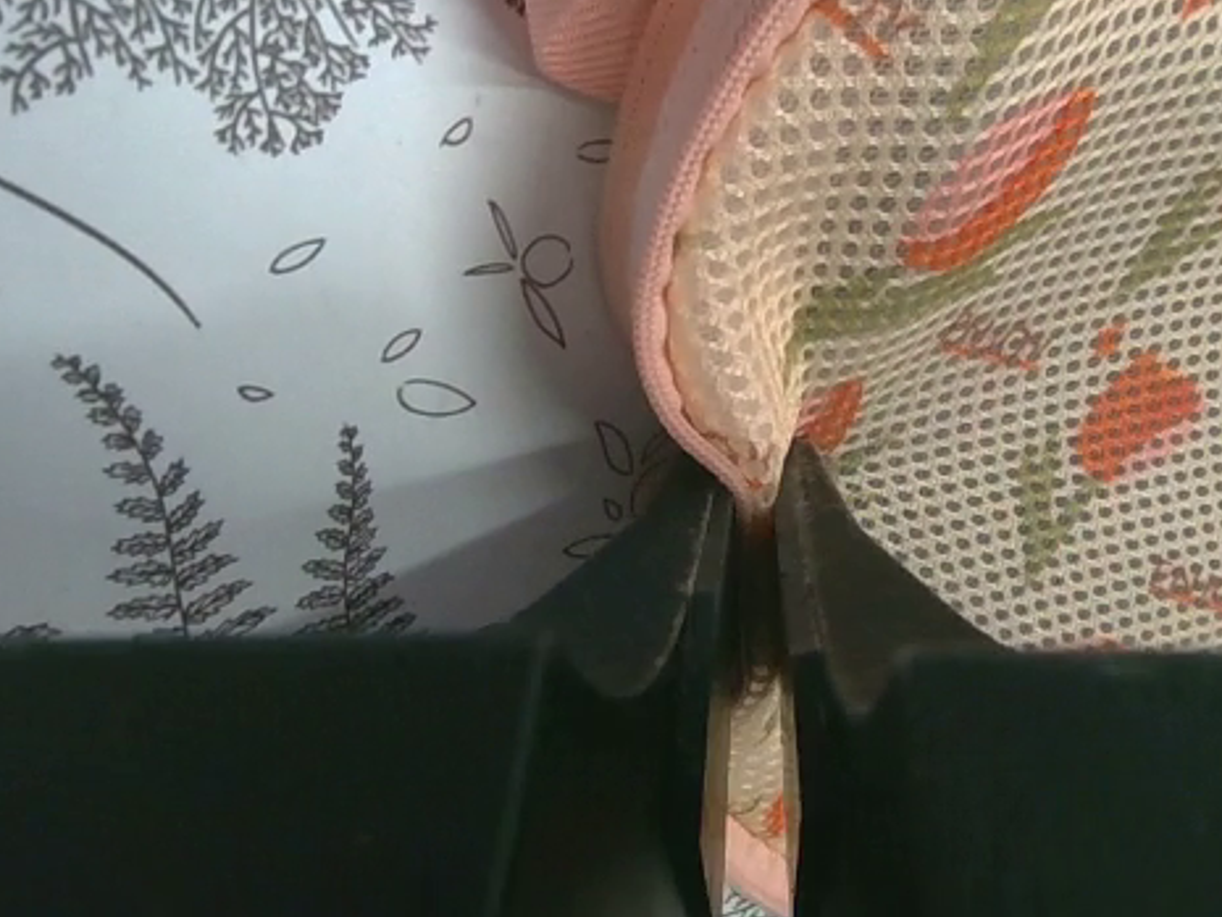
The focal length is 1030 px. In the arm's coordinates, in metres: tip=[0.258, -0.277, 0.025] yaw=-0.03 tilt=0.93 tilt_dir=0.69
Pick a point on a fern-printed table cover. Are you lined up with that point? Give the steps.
Fern-printed table cover: pixel (232, 224)
Going straight down, the gripper lands at: (722, 448)
Gap right in the image ≈ -0.062 m
Gap up in the image ≈ 0.043 m
Image right, in the arm's axes = (cos(yaw), sin(yaw)) = (cos(-0.03), sin(-0.03)) = (1.000, -0.030)
Image up, in the arm's axes = (-sin(yaw), cos(yaw)) = (0.030, 1.000)
Move = gap right * image right + gap up * image up = -0.062 * (1.000, -0.030) + 0.043 * (0.030, 1.000) = (-0.061, 0.045) m
New position = tip + move = (0.258, -0.277) + (-0.061, 0.045) = (0.197, -0.232) m
Distance to move = sqrt((-0.061)^2 + 0.045^2) = 0.076 m
Lined up (within 0.02 m)? 0.076 >= 0.02, so no
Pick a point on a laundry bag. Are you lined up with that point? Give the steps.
Laundry bag: pixel (1126, 198)
Going straight down, the gripper lands at: (722, 448)
Gap right in the image ≈ 0.039 m
Gap up in the image ≈ 0.038 m
Image right, in the arm's axes = (cos(yaw), sin(yaw)) = (cos(-0.03), sin(-0.03)) = (1.000, -0.030)
Image up, in the arm's axes = (-sin(yaw), cos(yaw)) = (0.030, 1.000)
Move = gap right * image right + gap up * image up = 0.039 * (1.000, -0.030) + 0.038 * (0.030, 1.000) = (0.040, 0.037) m
New position = tip + move = (0.258, -0.277) + (0.040, 0.037) = (0.298, -0.240) m
Distance to move = sqrt(0.040^2 + 0.037^2) = 0.054 m
Lined up (within 0.02 m)? 0.054 >= 0.02, so no
